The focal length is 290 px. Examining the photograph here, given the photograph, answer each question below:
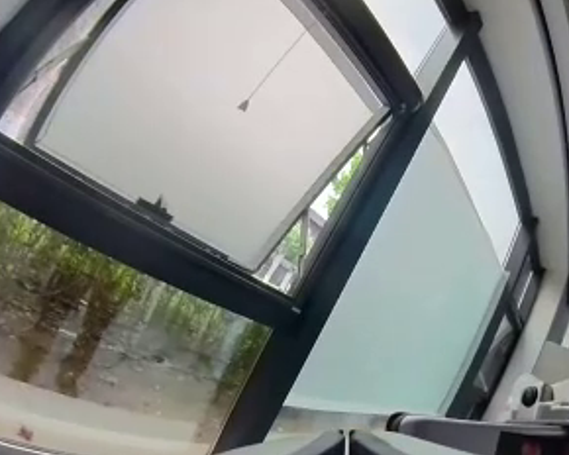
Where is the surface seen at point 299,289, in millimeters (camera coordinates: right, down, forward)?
(40, 178, 844)

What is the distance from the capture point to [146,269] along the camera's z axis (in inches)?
24.46

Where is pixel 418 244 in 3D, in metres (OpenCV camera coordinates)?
(0.598, 0.061, 1.239)

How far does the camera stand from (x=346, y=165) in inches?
40.79

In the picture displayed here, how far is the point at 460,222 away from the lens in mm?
1389

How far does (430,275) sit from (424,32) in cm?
112.7

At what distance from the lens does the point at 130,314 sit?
0.76 m

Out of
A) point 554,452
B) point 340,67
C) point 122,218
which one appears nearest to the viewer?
point 554,452

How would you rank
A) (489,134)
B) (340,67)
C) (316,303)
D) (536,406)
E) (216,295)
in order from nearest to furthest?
(536,406) → (216,295) → (316,303) → (340,67) → (489,134)

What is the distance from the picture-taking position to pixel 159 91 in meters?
0.81

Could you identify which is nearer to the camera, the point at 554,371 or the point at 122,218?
the point at 122,218

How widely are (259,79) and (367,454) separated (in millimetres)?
966

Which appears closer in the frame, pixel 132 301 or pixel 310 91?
pixel 132 301

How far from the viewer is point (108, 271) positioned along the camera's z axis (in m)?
0.73

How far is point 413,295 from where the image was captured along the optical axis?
127.1 cm

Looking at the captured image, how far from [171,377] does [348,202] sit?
757 millimetres

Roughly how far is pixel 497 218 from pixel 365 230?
4.805 ft

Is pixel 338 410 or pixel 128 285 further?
pixel 338 410

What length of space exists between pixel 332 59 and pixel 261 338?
925mm

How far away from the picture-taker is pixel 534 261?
87.07 inches

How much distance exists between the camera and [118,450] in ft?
2.30

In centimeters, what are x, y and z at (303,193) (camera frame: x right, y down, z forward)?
(6.5, -12.4, 107.6)

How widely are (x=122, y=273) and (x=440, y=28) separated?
61.95 inches
